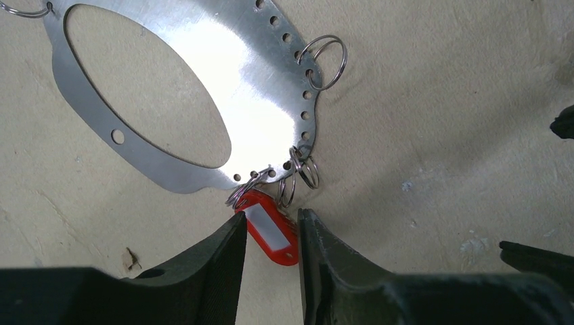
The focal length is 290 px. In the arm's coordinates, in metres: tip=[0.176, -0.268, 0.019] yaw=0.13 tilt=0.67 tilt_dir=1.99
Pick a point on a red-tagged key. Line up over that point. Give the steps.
Red-tagged key: pixel (271, 228)
Where the gripper would land: (278, 209)
Error right in the image ≈ -0.002 m
Error up in the image ≈ -0.011 m
Image right, in the arm's axes = (cos(yaw), sin(yaw)) = (cos(0.13), sin(0.13)) = (0.992, 0.130)
Image up, in the arm's axes = (-sin(yaw), cos(yaw)) = (-0.130, 0.992)
Move = error right * image right + error up * image up = -0.002 * (0.992, 0.130) + (-0.011) * (-0.130, 0.992) = (-0.001, -0.011) m
New position = tip + move = (0.176, -0.268) + (-0.001, -0.011) = (0.175, -0.279) m
Length of the move = sqrt((-0.001)^2 + (-0.011)^2) = 0.011 m
Lined up already (within 0.02 m)? 0.011 < 0.02, so yes
